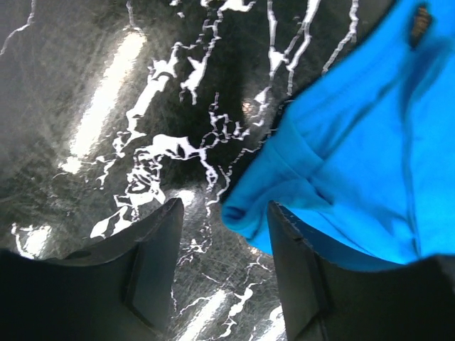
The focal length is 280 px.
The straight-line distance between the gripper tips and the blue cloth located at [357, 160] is 3.3 inches.
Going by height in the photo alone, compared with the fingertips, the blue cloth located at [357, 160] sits higher.
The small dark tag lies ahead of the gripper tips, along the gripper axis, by 2.7 inches.
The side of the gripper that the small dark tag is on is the right.
